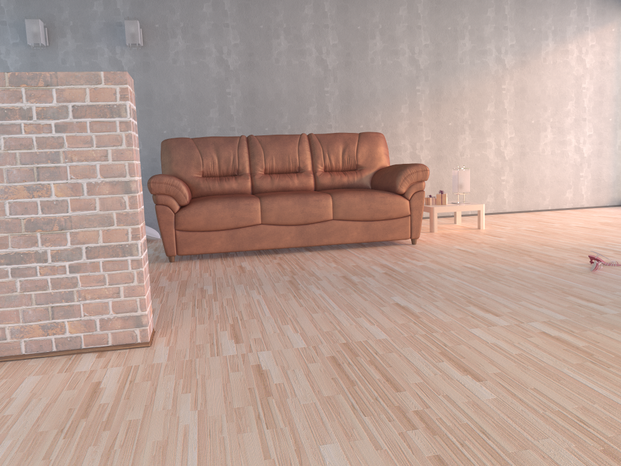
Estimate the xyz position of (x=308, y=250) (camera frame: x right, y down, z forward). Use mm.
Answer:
(-17, 143, 4287)

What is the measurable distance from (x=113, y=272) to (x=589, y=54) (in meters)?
6.35

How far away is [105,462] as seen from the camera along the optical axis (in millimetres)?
1296

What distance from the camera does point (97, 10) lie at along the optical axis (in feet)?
17.3

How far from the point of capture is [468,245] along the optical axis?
423 cm

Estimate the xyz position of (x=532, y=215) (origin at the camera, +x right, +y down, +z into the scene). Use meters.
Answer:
(2.54, -0.20, 6.15)

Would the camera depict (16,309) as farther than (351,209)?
No

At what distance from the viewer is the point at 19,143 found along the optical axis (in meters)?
1.95

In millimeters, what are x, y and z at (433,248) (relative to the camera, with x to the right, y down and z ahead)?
(955, 120, 4160)

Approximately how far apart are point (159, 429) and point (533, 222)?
4904 millimetres

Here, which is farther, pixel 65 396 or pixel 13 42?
pixel 13 42

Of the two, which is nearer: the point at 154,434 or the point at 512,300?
the point at 154,434

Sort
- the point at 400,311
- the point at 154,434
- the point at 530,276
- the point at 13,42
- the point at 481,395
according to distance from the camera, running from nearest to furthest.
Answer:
the point at 154,434, the point at 481,395, the point at 400,311, the point at 530,276, the point at 13,42

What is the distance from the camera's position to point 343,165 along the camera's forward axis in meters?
4.89

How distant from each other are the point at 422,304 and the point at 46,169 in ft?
5.64

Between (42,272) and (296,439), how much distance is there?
1225 millimetres

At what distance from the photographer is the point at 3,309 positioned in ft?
6.57

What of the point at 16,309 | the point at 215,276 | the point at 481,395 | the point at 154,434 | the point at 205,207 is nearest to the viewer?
the point at 154,434

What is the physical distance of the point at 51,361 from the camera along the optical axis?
79.0 inches

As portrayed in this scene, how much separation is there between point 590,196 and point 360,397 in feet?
20.0

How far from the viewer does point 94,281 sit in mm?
2057

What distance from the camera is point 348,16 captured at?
5.76 metres

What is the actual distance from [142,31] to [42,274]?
405 centimetres
